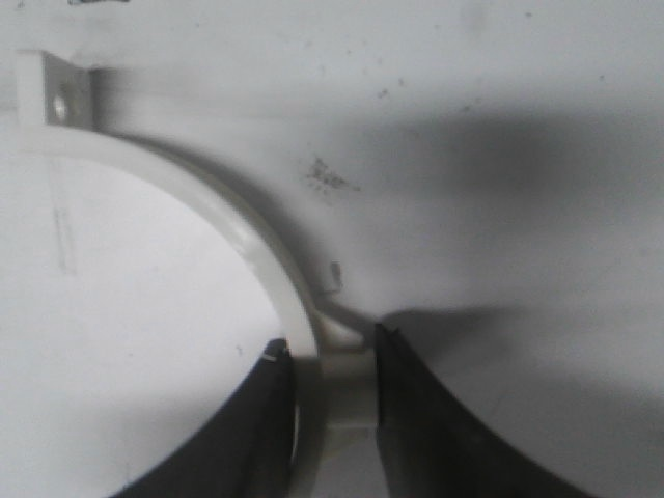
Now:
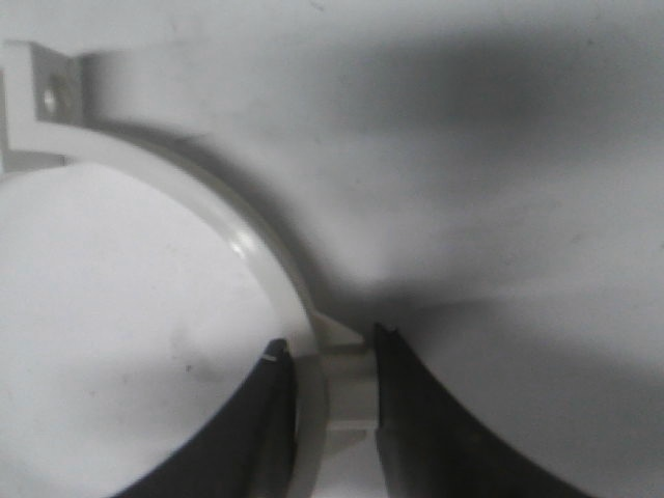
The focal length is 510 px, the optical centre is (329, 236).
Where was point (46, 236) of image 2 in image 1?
out of view
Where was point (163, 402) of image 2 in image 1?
out of view
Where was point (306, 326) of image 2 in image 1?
moved
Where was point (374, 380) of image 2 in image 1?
moved
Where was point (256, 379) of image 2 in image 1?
on the gripper
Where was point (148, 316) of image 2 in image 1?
out of view
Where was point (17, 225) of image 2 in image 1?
out of view
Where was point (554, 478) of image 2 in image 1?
on the gripper
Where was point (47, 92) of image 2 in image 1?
moved
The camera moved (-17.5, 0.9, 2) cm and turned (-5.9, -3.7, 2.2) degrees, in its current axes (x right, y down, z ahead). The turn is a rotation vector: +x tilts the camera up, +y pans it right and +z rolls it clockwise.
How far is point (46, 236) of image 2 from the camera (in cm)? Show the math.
Match in image 1: out of view, so can't triangulate
Depth by eye ≈ 13.0 cm
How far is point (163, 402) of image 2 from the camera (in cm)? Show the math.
Match in image 1: out of view, so can't triangulate
Depth by eye ≈ 13.5 cm
